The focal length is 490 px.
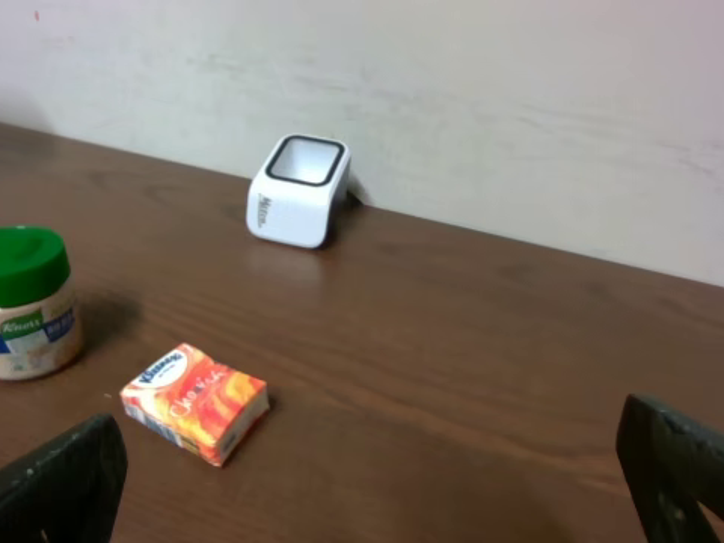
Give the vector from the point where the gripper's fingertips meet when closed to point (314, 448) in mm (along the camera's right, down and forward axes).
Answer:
(-29, 74, 204)

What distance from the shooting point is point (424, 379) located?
364mm

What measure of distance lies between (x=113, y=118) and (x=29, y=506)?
2.440 ft

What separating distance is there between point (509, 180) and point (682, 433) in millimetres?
525

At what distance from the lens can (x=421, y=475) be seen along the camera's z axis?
0.952 feet

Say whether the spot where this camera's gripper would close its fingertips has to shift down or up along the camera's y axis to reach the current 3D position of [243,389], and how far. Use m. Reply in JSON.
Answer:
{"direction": "down", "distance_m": 0.036}

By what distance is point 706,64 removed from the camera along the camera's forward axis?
465mm

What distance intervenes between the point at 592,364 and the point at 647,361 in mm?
55

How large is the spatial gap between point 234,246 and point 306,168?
115mm

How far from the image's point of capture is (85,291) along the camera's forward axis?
0.409 m

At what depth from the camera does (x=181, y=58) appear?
2.050ft

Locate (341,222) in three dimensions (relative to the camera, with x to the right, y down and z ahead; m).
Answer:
(-0.024, -0.058, 0.583)

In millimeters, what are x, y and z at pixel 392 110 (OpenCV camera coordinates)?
(36, -189, 575)

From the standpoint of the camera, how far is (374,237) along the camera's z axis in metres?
0.561

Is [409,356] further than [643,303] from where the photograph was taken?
No

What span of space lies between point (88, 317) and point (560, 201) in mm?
492

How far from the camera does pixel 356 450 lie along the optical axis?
0.301 metres

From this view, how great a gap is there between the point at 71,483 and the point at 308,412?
250 millimetres

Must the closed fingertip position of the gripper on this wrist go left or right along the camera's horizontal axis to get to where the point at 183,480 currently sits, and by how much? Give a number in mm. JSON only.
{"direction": "left", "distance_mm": 98}

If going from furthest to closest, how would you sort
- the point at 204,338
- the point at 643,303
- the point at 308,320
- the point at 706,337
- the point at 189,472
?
the point at 643,303 > the point at 706,337 > the point at 308,320 > the point at 204,338 > the point at 189,472

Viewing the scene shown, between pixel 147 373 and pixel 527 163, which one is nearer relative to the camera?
pixel 147 373

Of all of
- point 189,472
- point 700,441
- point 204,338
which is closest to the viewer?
point 700,441

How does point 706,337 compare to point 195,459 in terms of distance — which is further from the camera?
point 706,337

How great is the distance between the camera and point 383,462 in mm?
296

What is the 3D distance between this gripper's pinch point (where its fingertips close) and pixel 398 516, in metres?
0.199

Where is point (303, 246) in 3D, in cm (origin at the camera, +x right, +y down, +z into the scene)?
(-6.1, -2.6, 51.2)

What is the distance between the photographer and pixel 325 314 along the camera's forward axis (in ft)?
1.379
